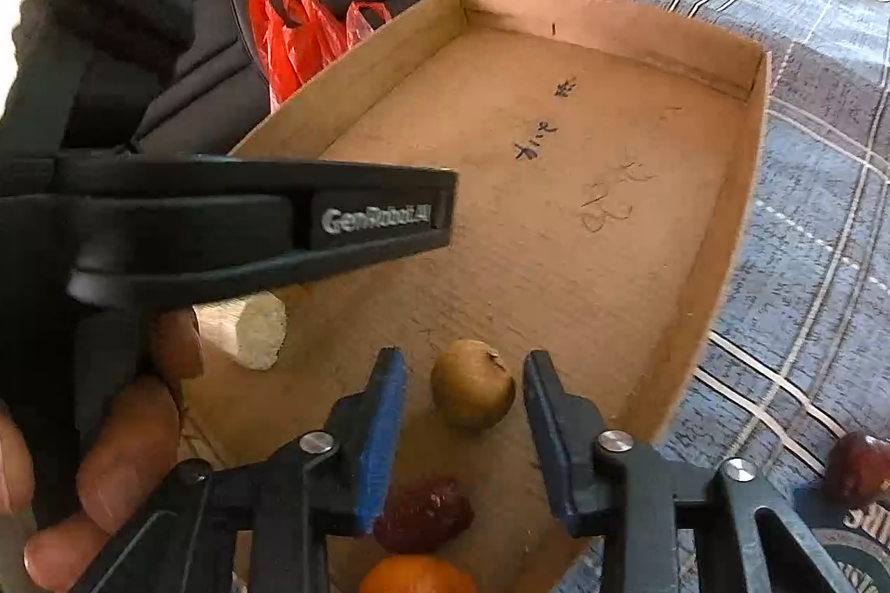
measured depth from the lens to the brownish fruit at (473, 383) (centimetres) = 12.5
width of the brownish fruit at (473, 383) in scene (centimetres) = 2.6
